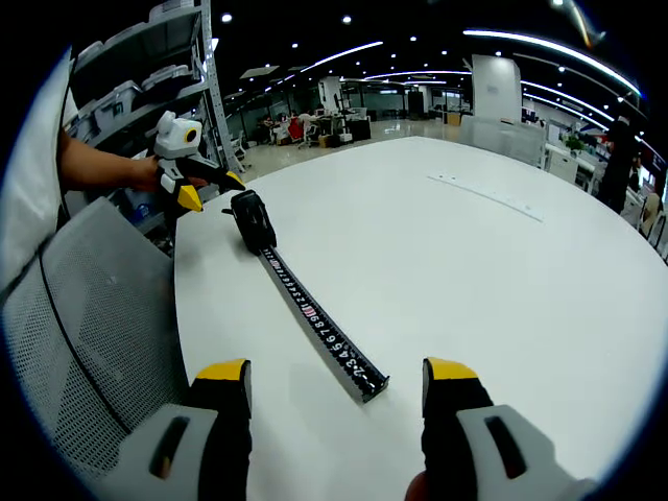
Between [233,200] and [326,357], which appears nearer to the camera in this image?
[326,357]

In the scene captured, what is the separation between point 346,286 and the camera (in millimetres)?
248

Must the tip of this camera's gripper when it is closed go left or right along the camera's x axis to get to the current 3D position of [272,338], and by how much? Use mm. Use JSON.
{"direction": "left", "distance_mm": 68}

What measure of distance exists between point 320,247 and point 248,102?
6565mm

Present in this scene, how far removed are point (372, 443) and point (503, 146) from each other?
1.222 metres

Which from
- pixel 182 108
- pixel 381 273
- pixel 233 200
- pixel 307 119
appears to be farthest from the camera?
pixel 307 119

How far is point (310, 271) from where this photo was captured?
276mm

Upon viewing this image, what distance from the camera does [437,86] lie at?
171.32 inches

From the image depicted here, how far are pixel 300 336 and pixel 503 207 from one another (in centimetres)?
44.3

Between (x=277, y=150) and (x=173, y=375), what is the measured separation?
5.246 meters

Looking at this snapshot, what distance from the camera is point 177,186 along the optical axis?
0.248 metres

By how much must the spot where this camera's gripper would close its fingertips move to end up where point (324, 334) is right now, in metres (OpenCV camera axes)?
(-0.016, 0.007, 0.065)

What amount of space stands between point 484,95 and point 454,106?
4.941ft

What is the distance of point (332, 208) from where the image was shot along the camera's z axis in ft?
1.341

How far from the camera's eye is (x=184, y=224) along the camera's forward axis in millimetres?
487

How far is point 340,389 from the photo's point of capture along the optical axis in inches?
6.18

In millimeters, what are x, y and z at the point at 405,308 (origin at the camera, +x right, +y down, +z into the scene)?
(69, 51, 213)

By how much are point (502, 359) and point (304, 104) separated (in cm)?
672.9

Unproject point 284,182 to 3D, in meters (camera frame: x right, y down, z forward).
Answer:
(-0.150, -0.215, 0.588)

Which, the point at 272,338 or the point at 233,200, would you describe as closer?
the point at 272,338

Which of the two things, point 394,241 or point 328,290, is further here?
point 394,241

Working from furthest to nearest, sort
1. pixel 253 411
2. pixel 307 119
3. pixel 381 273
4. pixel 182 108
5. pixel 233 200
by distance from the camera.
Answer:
pixel 307 119, pixel 182 108, pixel 233 200, pixel 381 273, pixel 253 411

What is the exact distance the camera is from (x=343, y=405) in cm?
14.6

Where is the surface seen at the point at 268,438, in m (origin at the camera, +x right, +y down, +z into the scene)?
(-0.054, 0.143, 0.124)

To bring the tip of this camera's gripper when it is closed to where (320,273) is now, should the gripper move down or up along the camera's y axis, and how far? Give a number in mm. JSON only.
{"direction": "up", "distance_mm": 42}

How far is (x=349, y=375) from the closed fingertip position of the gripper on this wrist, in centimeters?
4.2

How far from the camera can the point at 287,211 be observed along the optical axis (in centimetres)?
42.5
